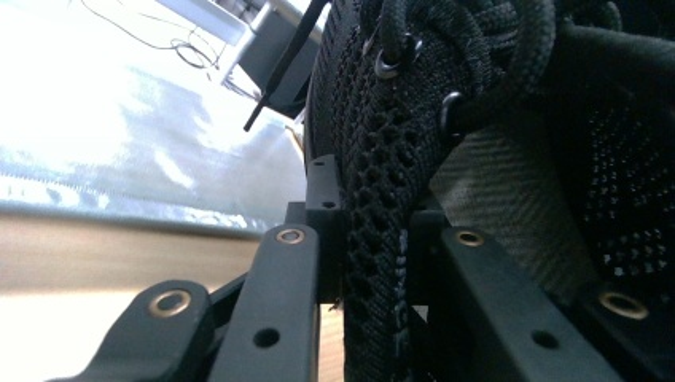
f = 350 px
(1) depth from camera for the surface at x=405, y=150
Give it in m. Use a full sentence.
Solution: The surface at x=405, y=150 sits 0.081 meters from the camera.
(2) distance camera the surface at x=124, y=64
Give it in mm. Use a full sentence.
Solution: The surface at x=124, y=64 lies at roughly 388 millimeters from the camera.
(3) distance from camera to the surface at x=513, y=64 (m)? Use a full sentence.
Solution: In this image, the depth of the surface at x=513, y=64 is roughly 0.075 meters.
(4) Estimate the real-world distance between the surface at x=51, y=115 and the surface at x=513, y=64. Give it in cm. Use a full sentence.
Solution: Measured point to point, the surface at x=51, y=115 and the surface at x=513, y=64 are 33.6 centimeters apart.
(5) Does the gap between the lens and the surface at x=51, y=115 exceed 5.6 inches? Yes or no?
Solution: yes
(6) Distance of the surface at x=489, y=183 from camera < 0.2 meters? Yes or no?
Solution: yes
